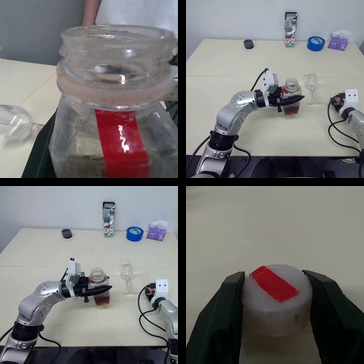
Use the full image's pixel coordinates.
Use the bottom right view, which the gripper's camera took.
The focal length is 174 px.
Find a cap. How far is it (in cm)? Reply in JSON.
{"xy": [276, 298], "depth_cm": 7.6}
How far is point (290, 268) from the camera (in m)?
0.09
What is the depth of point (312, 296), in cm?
7.9
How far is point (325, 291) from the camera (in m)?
0.07
